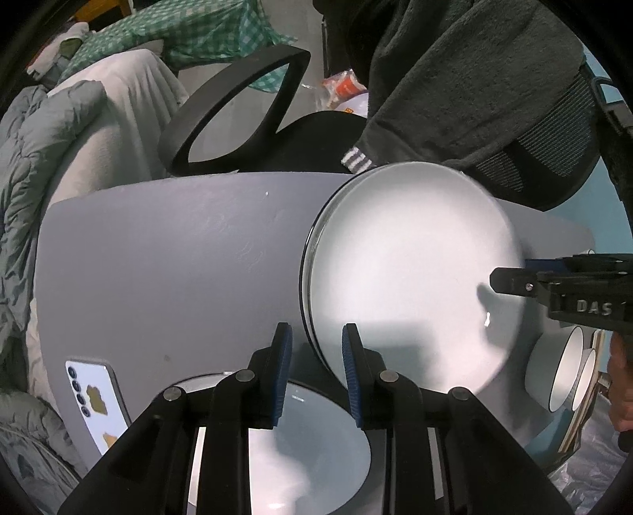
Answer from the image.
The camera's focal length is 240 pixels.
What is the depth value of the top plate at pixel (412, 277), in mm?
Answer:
Approximately 145 millimeters.
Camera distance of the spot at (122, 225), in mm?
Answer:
Approximately 147 millimeters.
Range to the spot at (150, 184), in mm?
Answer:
Approximately 152 millimeters.
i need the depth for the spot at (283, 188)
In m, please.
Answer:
Approximately 0.166 meters.
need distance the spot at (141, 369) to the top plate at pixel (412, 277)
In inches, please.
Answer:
Approximately 8.3 inches.
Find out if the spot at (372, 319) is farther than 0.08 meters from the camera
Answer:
Yes.
